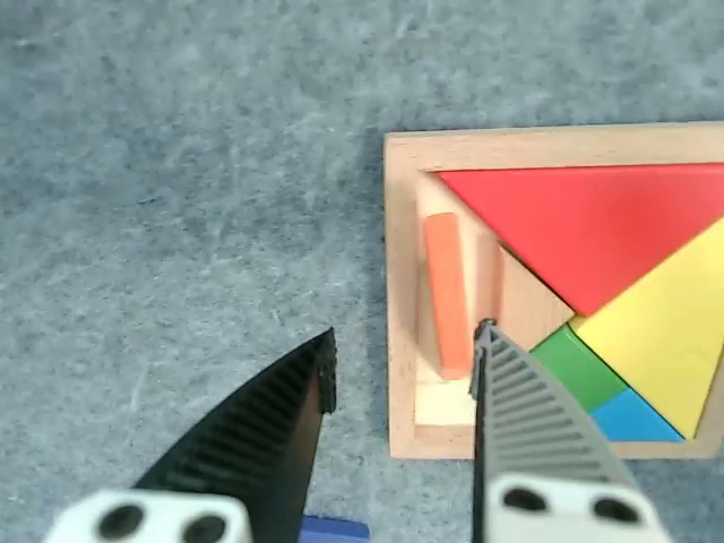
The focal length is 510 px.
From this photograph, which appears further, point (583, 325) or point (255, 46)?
point (583, 325)

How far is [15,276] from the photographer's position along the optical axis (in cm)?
17.3

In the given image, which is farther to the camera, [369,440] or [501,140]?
[369,440]

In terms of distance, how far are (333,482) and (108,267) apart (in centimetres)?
12.2

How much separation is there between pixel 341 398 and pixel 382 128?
0.331 feet

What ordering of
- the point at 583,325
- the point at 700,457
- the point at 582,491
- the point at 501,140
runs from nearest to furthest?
the point at 582,491 → the point at 501,140 → the point at 583,325 → the point at 700,457

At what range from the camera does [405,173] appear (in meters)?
0.146

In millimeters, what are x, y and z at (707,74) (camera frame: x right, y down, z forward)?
(93, -54, 138)

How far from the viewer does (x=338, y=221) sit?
16.1cm

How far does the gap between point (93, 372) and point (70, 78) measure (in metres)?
0.105

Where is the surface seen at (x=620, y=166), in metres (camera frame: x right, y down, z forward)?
(0.071, -0.029, 0.141)

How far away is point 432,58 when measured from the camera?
0.457 ft

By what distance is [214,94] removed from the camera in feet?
0.477

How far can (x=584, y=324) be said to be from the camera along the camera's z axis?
163mm

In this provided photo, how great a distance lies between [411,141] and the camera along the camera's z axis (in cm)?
14.1

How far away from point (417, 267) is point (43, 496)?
19.7 cm

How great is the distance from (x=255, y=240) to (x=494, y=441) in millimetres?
104

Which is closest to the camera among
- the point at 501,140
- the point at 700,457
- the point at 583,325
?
the point at 501,140

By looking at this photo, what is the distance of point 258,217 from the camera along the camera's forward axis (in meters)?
0.162

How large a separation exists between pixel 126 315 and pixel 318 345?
0.090 meters

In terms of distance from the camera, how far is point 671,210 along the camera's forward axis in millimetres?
146

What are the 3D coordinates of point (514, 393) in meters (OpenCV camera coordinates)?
(0.030, 0.024, 0.100)
